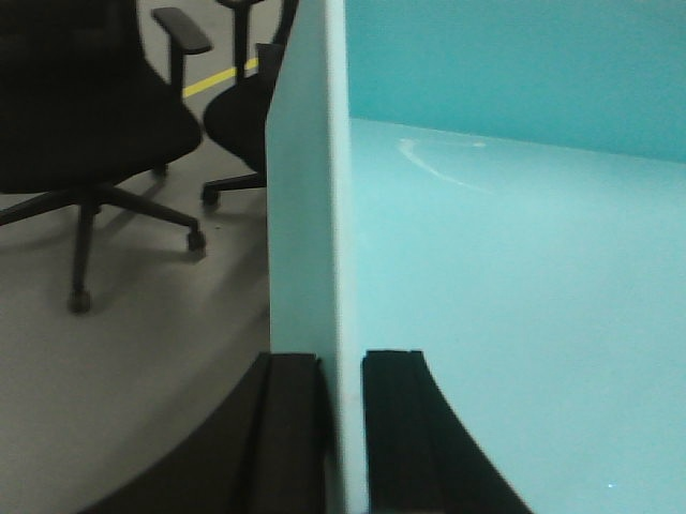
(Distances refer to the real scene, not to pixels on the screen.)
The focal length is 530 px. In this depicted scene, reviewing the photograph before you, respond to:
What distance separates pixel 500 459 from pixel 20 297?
1484mm

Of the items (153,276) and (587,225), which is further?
(153,276)

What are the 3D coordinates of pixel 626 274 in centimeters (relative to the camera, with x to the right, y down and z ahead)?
(13.7, 1.9, 24.4)

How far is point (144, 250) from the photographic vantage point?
62.90 inches

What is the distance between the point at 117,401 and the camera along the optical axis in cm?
124.4

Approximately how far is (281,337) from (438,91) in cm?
13.7

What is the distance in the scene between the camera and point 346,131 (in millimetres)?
121

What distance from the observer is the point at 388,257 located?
231 mm

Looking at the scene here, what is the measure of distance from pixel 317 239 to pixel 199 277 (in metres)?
1.47

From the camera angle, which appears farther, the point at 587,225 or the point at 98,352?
the point at 98,352

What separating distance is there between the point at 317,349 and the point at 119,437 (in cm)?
123.2

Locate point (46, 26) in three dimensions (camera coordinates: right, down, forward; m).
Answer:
(-0.656, -0.489, 1.261)

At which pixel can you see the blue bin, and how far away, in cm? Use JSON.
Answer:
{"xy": [513, 267], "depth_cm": 23.7}

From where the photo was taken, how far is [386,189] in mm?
244

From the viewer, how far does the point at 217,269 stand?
1.58m

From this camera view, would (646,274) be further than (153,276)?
No

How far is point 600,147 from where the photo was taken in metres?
0.27

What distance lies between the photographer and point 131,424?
120.8 cm
